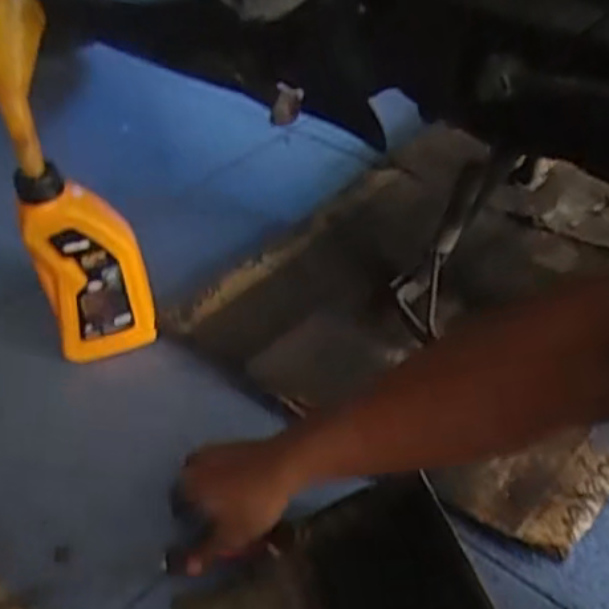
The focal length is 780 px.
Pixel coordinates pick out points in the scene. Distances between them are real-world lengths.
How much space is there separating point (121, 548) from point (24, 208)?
0.992 feet

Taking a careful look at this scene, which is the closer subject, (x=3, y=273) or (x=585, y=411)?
(x=585, y=411)

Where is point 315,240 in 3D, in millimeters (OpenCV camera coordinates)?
(12, -72, 884)

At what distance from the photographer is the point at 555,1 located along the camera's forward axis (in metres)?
0.506

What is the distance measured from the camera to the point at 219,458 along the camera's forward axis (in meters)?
0.579

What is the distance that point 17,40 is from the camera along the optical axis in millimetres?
619

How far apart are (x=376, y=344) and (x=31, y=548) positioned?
36.1 centimetres

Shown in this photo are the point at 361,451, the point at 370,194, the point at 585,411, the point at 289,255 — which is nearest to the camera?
the point at 585,411

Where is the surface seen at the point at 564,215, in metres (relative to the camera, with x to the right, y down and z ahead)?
(0.303, -0.104, 0.919)

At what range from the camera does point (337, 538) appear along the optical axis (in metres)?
0.579

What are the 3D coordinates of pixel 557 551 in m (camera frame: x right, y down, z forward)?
(0.195, 0.190, 0.608)

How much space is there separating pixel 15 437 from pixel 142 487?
0.132 meters

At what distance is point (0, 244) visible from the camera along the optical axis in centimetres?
93.0

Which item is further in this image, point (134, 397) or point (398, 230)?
point (398, 230)

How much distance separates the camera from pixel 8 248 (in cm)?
92.2

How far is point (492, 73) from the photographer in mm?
528

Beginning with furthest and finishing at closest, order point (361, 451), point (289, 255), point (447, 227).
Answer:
1. point (289, 255)
2. point (447, 227)
3. point (361, 451)

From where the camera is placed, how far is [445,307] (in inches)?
32.54

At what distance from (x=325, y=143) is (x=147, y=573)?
64.2 cm

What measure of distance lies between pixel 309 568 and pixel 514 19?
40.8cm

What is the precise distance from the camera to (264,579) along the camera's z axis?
0.577 metres

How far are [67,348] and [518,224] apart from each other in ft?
1.716

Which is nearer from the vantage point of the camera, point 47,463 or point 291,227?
point 47,463
